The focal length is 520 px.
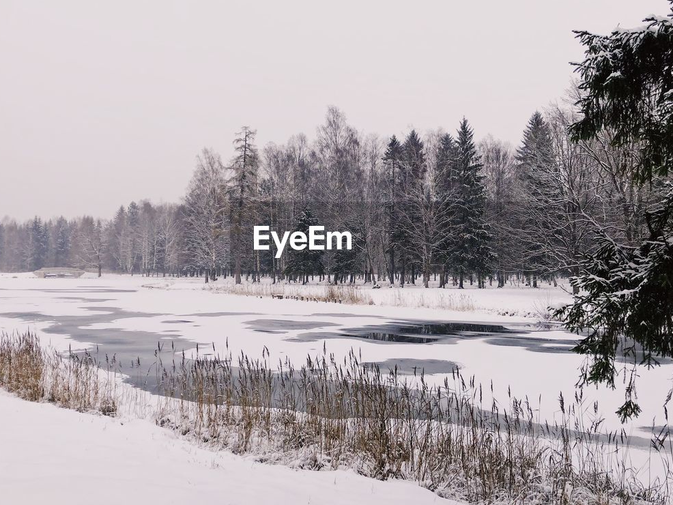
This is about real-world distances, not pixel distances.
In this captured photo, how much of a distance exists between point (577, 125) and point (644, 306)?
4.51 feet

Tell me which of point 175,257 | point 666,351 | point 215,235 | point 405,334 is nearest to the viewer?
point 666,351

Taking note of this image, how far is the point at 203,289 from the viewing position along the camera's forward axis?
41.1m

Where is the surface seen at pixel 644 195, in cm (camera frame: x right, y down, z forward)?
(1123, -208, 1821)

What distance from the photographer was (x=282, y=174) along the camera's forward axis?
5114 cm

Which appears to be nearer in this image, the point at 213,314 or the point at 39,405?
the point at 39,405

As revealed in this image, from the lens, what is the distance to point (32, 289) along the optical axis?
41575 millimetres

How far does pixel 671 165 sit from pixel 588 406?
5437mm

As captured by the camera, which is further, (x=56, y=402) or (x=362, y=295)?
(x=362, y=295)

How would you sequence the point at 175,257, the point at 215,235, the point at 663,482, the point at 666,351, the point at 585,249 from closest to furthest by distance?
the point at 666,351, the point at 663,482, the point at 585,249, the point at 215,235, the point at 175,257

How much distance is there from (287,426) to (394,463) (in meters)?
1.58

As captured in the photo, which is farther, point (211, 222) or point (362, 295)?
point (211, 222)

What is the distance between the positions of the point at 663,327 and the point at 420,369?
7.70 m

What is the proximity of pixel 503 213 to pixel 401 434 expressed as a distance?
144 feet

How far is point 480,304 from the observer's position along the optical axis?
2750 centimetres

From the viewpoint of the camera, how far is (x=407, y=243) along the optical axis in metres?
45.4

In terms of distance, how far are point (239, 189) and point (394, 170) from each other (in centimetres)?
1420

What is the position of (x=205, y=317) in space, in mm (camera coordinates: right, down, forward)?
(-5212, 2590, 20987)

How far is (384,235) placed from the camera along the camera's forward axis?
48.2m

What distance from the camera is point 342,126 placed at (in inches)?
1993

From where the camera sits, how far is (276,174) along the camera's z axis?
2027 inches

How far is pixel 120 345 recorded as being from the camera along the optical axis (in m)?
14.1

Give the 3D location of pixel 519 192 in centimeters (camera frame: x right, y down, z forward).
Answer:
(1051, -345, 2909)
